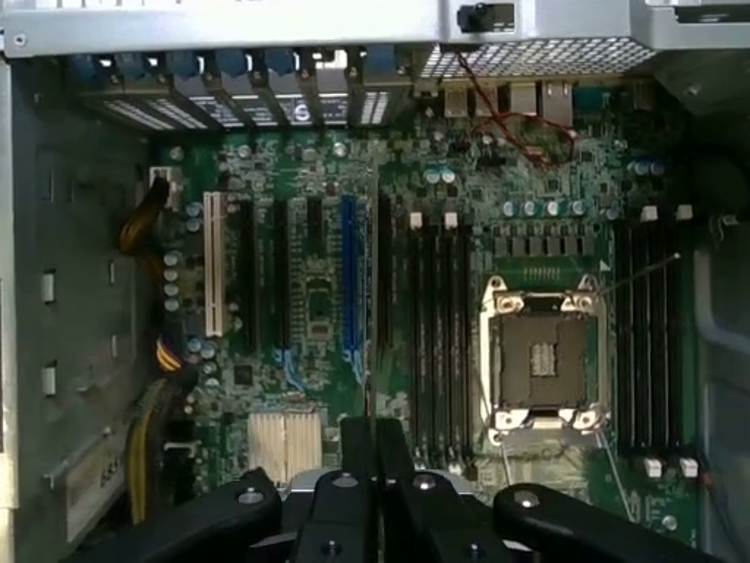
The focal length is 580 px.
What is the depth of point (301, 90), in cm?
25.7
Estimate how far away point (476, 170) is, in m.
0.353
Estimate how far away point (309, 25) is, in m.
0.204
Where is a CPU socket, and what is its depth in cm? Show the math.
Position in the image: (542, 339)
Edges: (545, 292), (545, 428)
Size in pixels = 428 - 292 = 136 px
Actual size ≈ 8.2 cm
Distance = focal length * actual size / size in pixels = 580 * 8.2 / 136 = 35.0 cm
